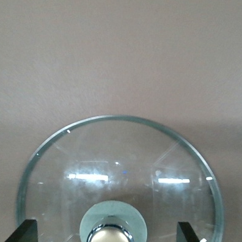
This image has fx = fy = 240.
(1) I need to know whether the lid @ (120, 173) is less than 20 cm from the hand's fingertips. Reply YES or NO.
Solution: YES
